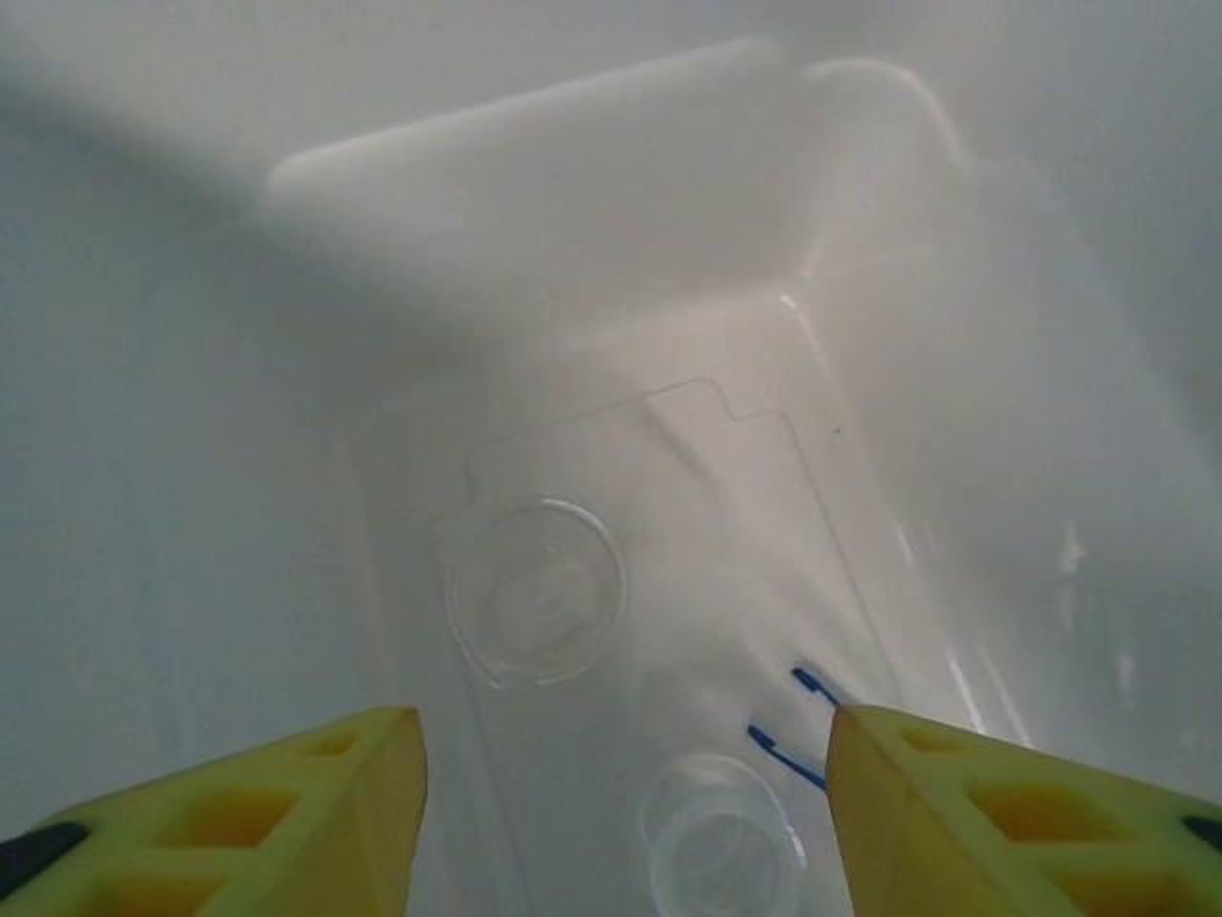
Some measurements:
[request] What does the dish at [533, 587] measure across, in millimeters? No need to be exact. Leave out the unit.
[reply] 61
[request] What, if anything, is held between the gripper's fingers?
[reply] Nothing
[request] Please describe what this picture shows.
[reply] The picture shows the inside of a pale plastic bin containing clear round containers and thin blue objects, with two yellow gripper fingers in the foreground.
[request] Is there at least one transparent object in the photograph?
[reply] Yes, there is at least one transparent object in the photograph.
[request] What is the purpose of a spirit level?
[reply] A spirit level is used to check whether a surface is perfectly horizontal or vertical.
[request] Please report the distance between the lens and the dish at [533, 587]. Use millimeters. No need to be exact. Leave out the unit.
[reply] 260
